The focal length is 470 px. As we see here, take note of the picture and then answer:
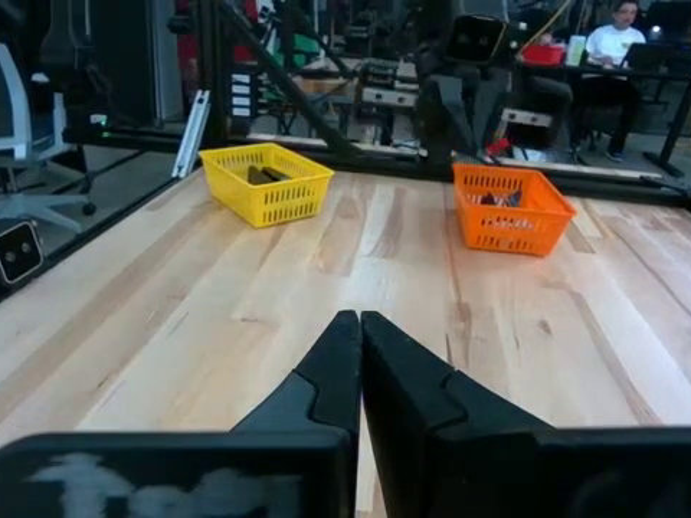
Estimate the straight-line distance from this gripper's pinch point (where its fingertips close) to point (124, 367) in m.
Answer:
0.268

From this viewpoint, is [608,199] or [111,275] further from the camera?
[608,199]

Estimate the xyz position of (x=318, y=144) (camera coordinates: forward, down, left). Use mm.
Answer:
(788, -193, 46)

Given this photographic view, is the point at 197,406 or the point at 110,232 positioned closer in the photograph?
the point at 197,406

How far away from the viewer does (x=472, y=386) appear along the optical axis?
7.2cm

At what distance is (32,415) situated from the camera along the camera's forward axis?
0.274 metres

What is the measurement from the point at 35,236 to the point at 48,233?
2.259m

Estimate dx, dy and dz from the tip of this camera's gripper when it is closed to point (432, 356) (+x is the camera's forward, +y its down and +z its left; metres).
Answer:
(-0.026, -0.001, -0.010)

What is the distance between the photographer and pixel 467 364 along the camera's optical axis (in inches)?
13.78

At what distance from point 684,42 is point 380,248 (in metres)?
3.690

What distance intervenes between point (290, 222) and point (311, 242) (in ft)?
0.190

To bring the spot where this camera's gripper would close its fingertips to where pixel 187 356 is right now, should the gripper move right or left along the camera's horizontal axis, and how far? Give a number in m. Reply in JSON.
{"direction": "left", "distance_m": 0.120}

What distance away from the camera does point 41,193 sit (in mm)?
2780

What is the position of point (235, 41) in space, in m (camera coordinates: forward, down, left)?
(0.720, -0.341, 0.173)

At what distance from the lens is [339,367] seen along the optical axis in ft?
0.251

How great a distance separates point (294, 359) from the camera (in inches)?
13.34

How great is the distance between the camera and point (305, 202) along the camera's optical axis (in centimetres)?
55.8

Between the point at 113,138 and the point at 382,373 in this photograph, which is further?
the point at 113,138

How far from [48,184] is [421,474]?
348.4 cm

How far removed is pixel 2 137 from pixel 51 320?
6.996 feet

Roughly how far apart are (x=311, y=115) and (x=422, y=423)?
720 mm

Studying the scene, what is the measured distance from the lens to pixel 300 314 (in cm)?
38.9

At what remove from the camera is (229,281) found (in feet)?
1.403

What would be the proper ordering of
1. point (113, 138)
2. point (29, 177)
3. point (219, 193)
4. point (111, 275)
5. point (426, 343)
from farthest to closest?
point (29, 177) → point (113, 138) → point (219, 193) → point (111, 275) → point (426, 343)

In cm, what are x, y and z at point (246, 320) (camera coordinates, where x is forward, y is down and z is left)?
(37.7, 5.0, 8.1)

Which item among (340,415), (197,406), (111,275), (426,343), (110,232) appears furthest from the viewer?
(110,232)

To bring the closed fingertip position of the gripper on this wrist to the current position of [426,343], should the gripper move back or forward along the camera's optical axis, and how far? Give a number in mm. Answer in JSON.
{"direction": "forward", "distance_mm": 260}
